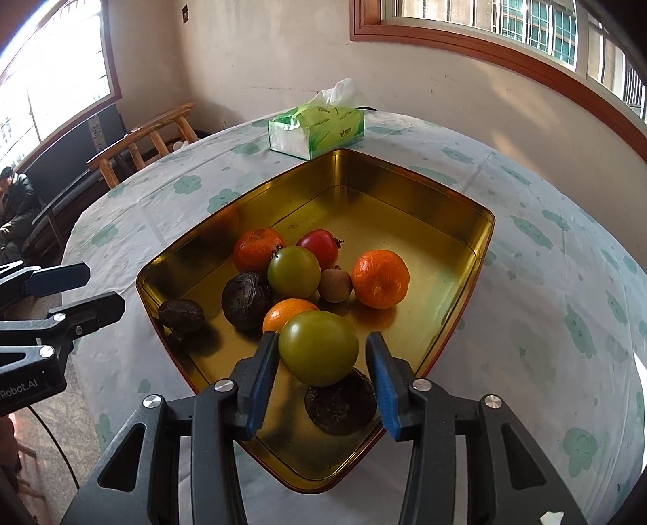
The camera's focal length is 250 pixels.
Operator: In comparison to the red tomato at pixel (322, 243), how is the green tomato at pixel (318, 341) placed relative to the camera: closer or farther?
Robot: closer
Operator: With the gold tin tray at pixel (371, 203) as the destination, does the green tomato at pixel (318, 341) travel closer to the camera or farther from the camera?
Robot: farther
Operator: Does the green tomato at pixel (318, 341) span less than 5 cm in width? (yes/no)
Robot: yes
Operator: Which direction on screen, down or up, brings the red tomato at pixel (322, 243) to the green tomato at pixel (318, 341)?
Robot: down
